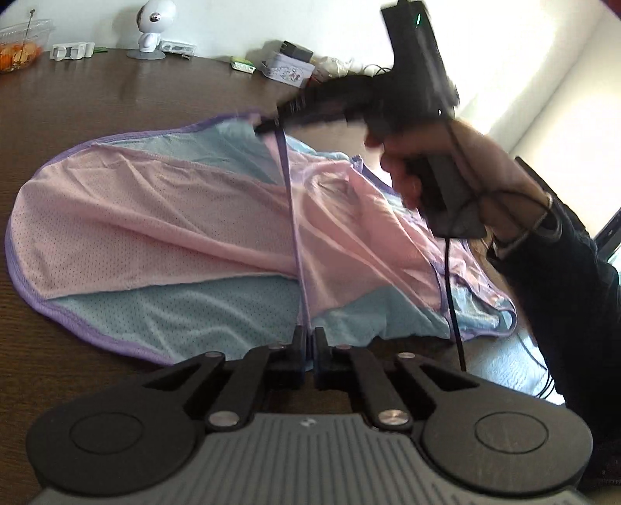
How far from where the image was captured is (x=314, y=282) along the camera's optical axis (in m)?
0.20

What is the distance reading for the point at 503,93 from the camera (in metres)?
0.83

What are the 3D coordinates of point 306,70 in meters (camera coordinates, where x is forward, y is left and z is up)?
(0.572, 0.009, 0.446)

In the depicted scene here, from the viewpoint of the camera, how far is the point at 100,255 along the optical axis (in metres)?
0.14

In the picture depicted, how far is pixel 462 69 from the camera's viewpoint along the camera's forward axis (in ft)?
2.37

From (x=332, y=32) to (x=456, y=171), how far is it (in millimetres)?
647

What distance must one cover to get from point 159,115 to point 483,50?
101.9 centimetres

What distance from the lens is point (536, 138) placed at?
39.91 inches

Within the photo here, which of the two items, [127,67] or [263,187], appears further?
[127,67]

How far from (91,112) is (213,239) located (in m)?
0.25

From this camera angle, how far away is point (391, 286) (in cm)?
21.6

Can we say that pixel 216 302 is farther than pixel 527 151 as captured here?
No

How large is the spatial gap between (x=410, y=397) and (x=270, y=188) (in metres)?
0.21

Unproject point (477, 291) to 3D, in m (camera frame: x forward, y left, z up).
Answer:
(0.310, -0.203, -0.034)

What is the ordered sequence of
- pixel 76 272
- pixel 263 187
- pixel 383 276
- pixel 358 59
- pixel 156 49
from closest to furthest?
pixel 76 272 < pixel 383 276 < pixel 263 187 < pixel 156 49 < pixel 358 59

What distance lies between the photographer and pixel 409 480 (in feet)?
0.14

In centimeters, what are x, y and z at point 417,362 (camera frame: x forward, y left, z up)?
(8.7, -3.5, -3.2)

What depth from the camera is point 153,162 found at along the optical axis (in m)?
0.21

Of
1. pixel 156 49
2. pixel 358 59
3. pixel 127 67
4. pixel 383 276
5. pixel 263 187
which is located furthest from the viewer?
pixel 358 59

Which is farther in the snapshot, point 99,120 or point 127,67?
point 127,67

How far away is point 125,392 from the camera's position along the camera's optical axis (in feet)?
0.20

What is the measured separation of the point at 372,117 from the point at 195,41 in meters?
0.59

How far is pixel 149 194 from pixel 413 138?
0.634ft
